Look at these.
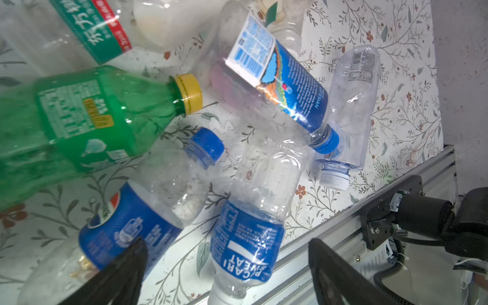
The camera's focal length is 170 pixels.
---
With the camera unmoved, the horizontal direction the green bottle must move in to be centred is right.
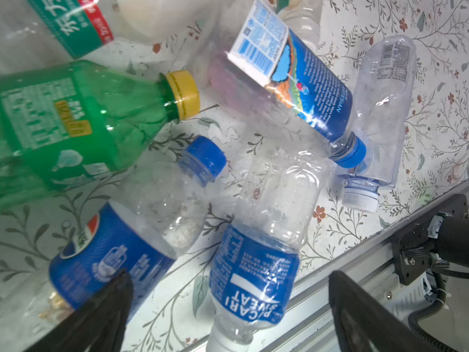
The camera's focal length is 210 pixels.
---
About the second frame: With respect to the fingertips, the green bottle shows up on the left side of the frame.
